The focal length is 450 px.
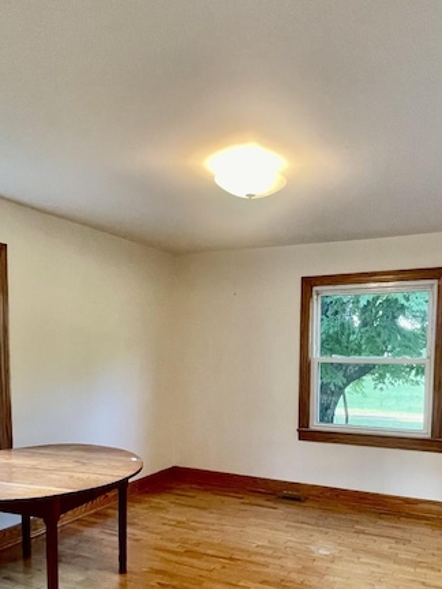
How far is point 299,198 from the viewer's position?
10.1ft

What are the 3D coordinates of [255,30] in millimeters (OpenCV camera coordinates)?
(117, -747, 1552)

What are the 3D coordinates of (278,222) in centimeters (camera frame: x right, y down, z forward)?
(47, -50, 369)

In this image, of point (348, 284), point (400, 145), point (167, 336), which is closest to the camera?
point (400, 145)

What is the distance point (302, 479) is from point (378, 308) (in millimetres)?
1746

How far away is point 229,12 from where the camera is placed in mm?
1492

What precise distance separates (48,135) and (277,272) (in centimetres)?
253

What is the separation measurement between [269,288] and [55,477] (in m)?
2.75

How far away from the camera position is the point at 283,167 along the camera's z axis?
252 cm

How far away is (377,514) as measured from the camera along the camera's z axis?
11.5 ft

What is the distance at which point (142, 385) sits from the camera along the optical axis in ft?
14.5

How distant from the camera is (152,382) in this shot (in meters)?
4.55

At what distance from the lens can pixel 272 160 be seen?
2.40 meters

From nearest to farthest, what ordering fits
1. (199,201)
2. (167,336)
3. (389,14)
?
1. (389,14)
2. (199,201)
3. (167,336)

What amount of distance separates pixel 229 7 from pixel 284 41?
0.69 feet

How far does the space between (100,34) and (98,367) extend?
9.31ft

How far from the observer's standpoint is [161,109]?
203 centimetres

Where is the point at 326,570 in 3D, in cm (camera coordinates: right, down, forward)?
(67, 176, 253)

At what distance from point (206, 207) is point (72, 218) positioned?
3.72 ft

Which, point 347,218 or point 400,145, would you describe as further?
point 347,218

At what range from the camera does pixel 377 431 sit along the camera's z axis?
3806 mm

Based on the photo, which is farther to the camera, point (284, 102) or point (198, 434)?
point (198, 434)

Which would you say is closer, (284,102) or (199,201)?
(284,102)
